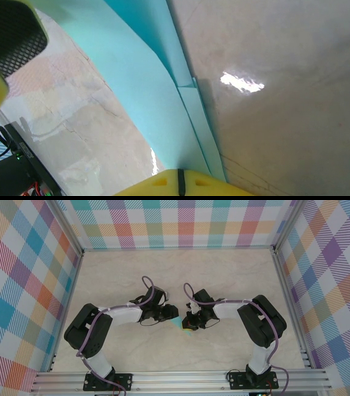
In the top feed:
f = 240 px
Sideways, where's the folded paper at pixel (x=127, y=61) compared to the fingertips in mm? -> Left 20 mm.
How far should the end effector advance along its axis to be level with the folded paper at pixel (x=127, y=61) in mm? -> About 14 mm.
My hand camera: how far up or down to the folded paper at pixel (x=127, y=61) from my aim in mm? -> Up 45 mm.
